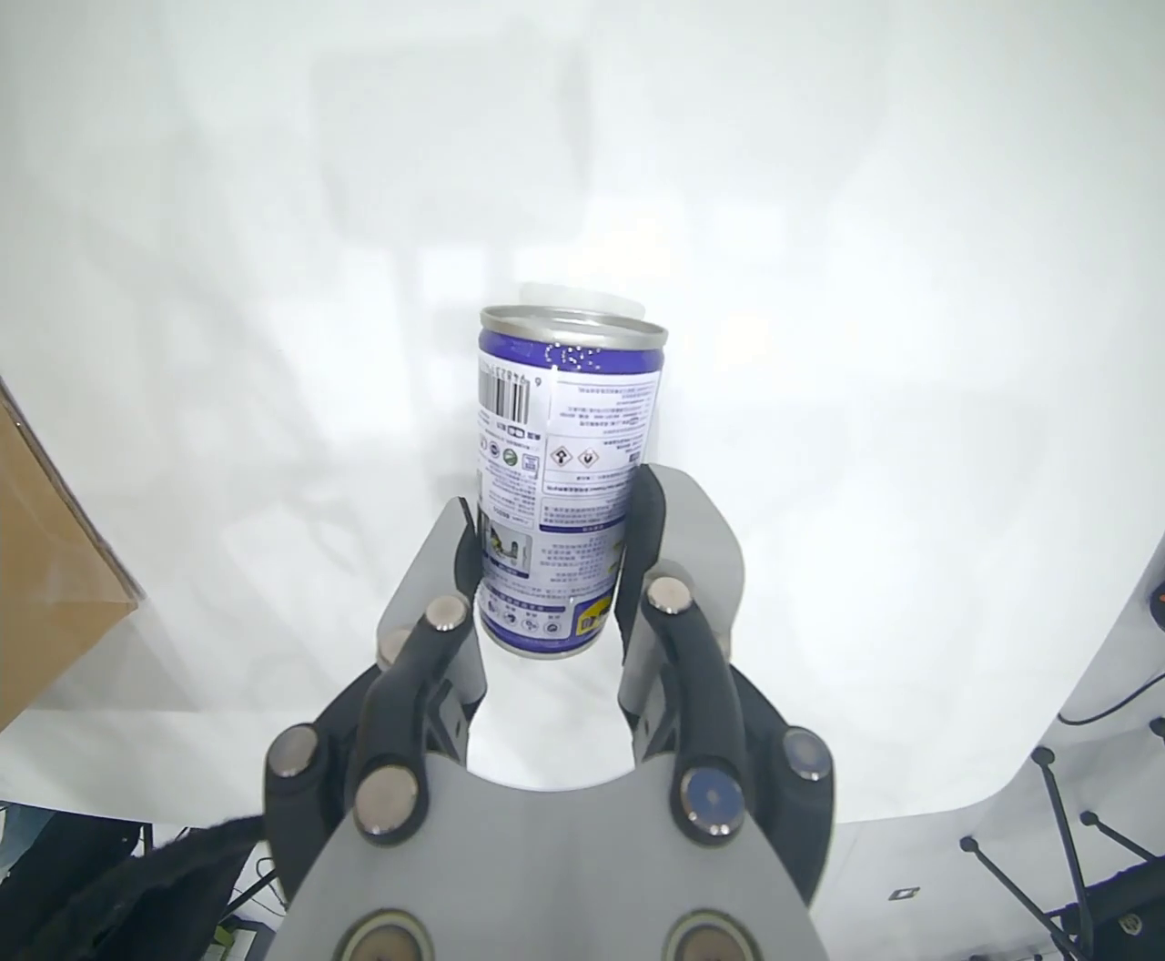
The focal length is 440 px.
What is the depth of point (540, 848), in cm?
5.2
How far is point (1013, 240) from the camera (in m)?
0.11
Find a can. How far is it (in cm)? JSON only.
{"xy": [568, 385], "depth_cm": 8.7}
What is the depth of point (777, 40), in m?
0.09
